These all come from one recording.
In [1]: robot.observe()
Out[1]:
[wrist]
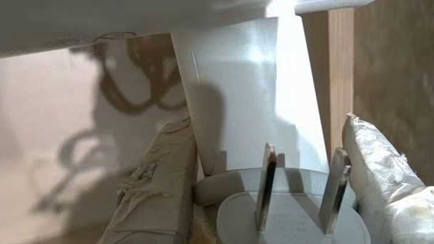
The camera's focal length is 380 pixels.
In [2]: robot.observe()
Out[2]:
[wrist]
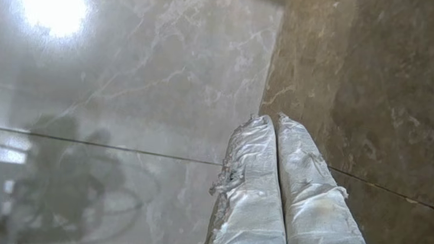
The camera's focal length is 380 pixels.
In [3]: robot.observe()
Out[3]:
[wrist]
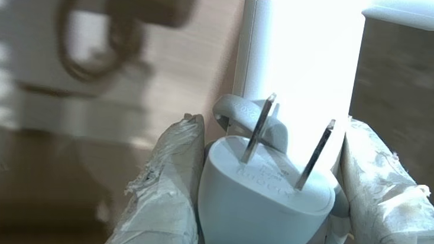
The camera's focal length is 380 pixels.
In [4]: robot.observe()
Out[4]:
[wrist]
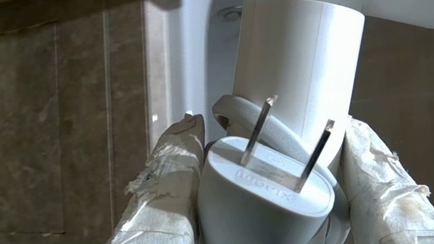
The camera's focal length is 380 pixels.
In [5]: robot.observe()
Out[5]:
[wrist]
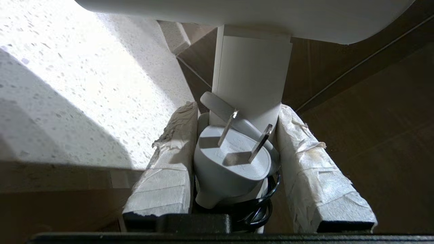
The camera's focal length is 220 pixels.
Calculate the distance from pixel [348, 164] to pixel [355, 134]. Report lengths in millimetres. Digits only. 151
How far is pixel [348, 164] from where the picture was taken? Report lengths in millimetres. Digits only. 912
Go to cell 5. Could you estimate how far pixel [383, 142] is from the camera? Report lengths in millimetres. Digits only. 922
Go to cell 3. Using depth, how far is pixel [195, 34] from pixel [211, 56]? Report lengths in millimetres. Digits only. 31
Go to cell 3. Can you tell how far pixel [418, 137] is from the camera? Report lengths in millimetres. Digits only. 333
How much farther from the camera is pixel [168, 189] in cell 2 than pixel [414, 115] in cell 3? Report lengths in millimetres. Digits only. 418
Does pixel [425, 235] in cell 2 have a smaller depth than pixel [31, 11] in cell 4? yes
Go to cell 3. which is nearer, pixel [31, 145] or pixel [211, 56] pixel [31, 145]
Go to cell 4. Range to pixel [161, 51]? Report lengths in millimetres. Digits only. 527
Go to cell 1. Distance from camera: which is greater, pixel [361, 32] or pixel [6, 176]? pixel [361, 32]
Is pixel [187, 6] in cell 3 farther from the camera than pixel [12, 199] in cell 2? no
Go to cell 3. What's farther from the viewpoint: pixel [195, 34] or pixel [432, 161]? pixel [195, 34]
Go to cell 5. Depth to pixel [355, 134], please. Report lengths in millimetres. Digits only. 972
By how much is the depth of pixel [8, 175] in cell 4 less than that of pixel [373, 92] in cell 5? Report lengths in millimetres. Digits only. 332
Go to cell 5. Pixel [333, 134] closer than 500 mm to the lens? no
